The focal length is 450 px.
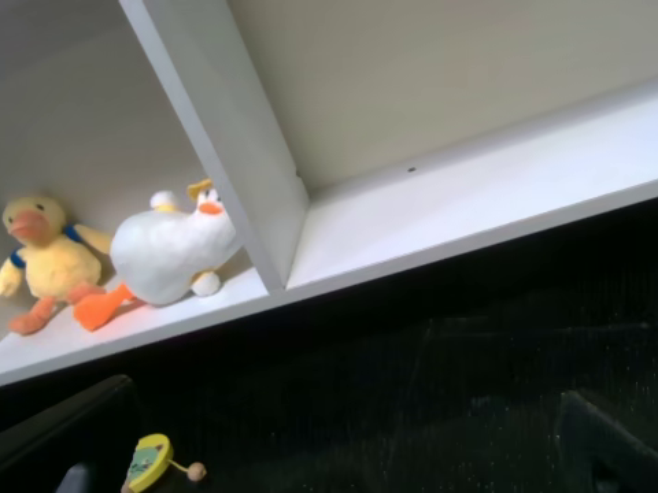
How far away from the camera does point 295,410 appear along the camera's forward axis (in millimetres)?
345

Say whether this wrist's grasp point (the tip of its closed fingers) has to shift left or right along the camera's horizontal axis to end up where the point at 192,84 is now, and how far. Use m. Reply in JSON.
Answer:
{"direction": "left", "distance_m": 0.088}

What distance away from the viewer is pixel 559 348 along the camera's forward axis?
0.964 ft

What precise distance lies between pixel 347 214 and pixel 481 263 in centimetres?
13.1

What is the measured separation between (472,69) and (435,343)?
0.269 metres

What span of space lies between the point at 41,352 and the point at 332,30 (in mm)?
378

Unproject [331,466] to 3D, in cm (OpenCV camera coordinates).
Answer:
(0.2, 14.3, 28.9)

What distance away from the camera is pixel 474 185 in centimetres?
35.7

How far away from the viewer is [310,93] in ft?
1.468

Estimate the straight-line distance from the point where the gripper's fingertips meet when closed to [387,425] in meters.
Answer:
0.221

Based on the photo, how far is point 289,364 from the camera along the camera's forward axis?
0.392 m

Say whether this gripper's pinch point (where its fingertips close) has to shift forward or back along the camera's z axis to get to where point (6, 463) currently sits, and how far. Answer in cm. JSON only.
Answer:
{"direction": "back", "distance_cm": 3.3}

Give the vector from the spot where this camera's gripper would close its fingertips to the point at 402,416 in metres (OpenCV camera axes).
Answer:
(0.044, 0.084, 0.200)

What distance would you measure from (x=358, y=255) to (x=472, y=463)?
0.500ft

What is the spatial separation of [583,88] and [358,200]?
0.836ft

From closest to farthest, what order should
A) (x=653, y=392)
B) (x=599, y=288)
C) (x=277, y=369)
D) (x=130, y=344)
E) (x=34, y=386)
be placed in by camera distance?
(x=653, y=392)
(x=599, y=288)
(x=130, y=344)
(x=277, y=369)
(x=34, y=386)

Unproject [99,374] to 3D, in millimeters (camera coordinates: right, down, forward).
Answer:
(-254, 143, 510)

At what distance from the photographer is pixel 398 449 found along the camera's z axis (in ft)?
0.917

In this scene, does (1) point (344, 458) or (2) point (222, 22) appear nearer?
(1) point (344, 458)

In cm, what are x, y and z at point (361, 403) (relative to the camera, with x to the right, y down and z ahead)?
(2.4, 11.4, 32.4)

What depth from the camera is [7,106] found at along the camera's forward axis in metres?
0.430

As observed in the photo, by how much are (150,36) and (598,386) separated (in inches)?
12.87

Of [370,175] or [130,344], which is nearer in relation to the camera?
[130,344]

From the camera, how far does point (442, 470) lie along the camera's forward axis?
0.256m

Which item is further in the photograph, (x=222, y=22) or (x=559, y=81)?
(x=559, y=81)

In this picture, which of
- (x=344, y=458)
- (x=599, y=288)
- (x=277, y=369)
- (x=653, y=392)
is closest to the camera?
(x=653, y=392)

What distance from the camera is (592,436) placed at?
0.267ft
